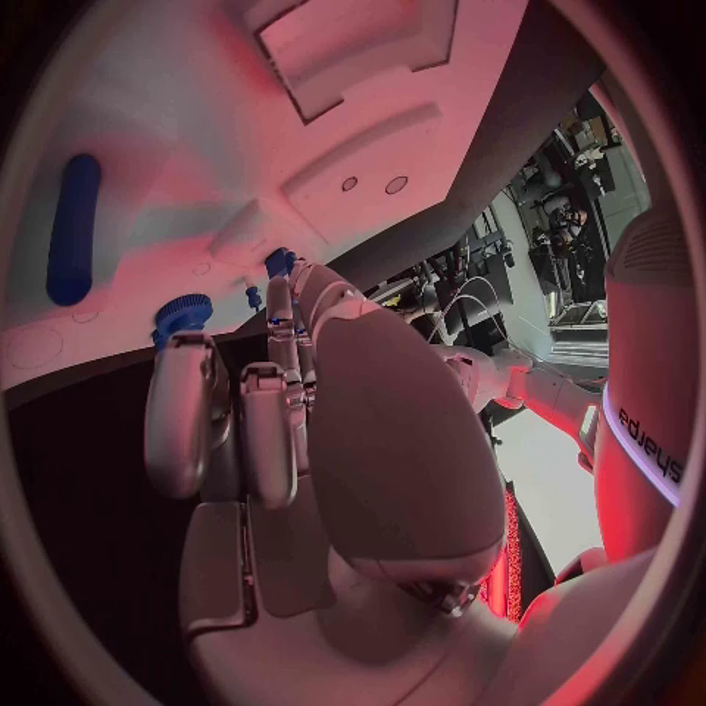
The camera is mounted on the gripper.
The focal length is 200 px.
In this picture, how far from the camera is the point at (294, 143)? Roughly is fine. Don't use digits. Three inches
how far the point at (312, 175) from the point at (405, 184)
Roughly is fine. Don't use digits. Four inches
What is the distance between the camera and the point at (312, 175)? Roughly is fine. Don't use digits. Four inches
